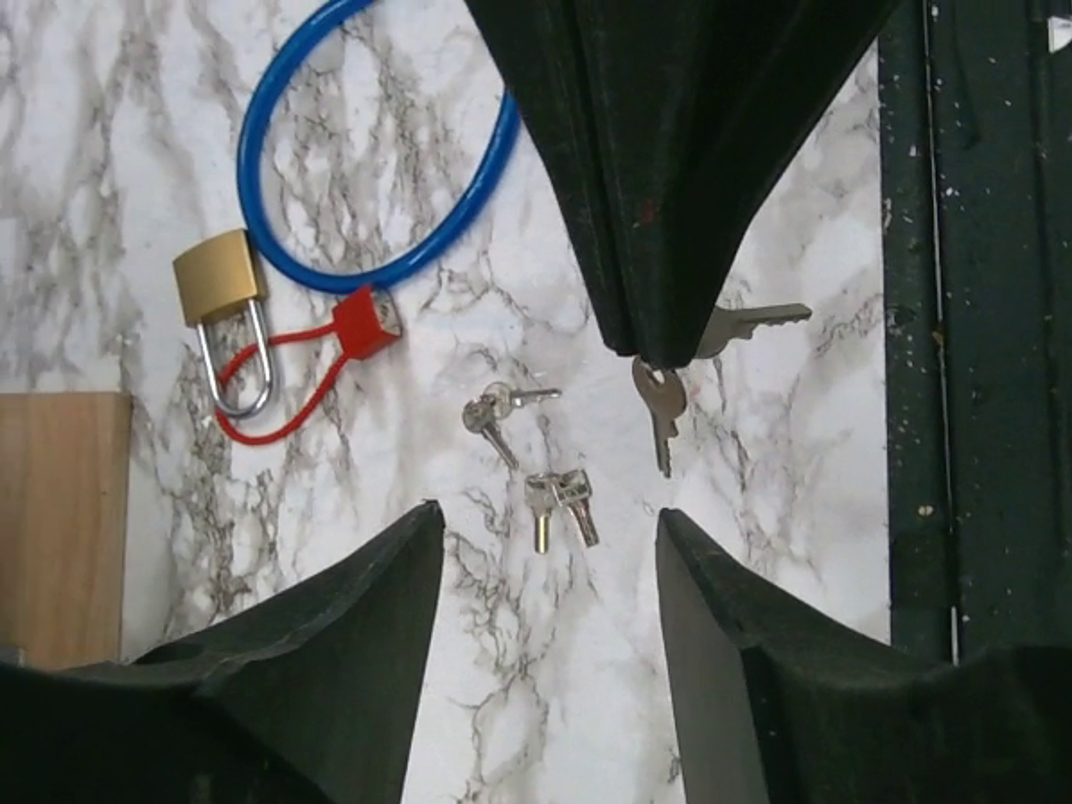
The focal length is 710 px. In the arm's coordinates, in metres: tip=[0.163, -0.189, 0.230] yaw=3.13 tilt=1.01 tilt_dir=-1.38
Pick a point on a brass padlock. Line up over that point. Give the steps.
Brass padlock: at (218, 273)
Spot straight below the gripper: (703, 518)
Offset right in the picture ≈ -0.288 m
Offset up in the picture ≈ 0.151 m
Picture right, in the arm's axes = (cos(yaw), sin(yaw)) = (cos(3.13), sin(3.13)) = (-1.000, 0.012)
Picture up, in the arm's axes = (-sin(yaw), cos(yaw)) = (-0.012, -1.000)
Move = offset right · picture right + offset up · picture up = -0.288 · (-1.000, 0.012) + 0.151 · (-0.012, -1.000) = (0.286, -0.154) m
Target = tip + move = (0.163, -0.189) + (0.286, -0.154) = (0.449, -0.343) m
Distance to move = √(0.286² + (-0.154)²) = 0.325 m
Already lined up (within 0.02 m)? 0.325 ≥ 0.02, so no
